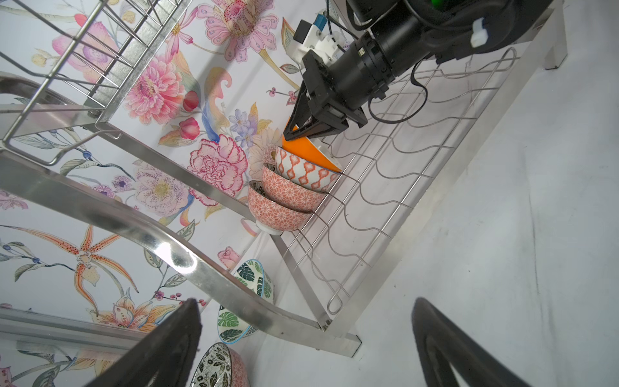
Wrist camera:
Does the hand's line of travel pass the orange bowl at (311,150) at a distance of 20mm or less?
yes

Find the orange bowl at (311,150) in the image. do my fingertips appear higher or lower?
lower

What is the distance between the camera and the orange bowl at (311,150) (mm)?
304

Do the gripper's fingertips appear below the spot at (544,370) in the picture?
no

